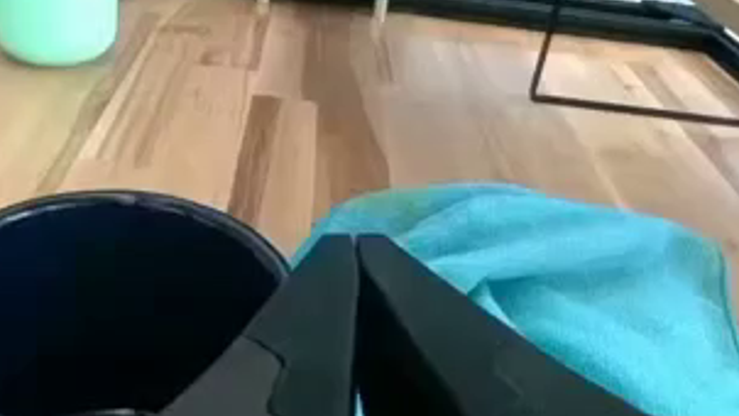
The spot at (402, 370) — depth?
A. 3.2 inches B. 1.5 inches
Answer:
A
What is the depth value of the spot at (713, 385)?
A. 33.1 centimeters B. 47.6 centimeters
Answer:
A
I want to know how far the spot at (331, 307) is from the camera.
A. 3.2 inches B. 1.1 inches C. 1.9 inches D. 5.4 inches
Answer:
A
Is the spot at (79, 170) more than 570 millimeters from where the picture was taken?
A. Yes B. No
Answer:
B
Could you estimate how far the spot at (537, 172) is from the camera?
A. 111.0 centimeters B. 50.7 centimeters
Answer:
B
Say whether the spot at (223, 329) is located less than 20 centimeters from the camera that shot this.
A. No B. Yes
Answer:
A
